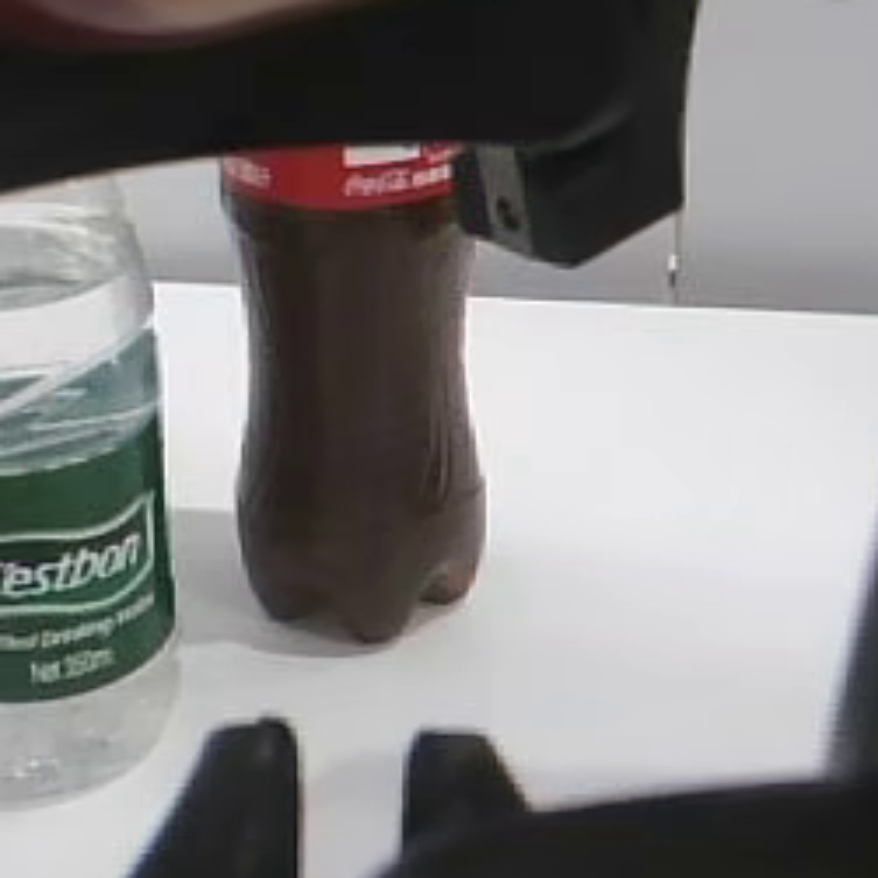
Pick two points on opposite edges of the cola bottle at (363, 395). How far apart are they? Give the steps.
True size ≈ 5.2 cm
Edge pixels: (248, 401), (465, 391)
Size in pixels = √((465 - 248)² + (401 - 391)²) = 217 px
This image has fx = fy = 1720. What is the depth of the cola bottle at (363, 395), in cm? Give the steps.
Distance from the camera = focal length × true size / size in pixels = 1720 × 5.2 / 217 = 41.2 cm
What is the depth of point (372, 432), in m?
0.40
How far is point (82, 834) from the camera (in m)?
0.36
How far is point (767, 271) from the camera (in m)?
0.62
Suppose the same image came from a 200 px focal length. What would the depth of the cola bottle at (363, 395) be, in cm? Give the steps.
Distance from the camera = focal length × true size / size in pixels = 200 × 5.2 / 217 = 4.8 cm
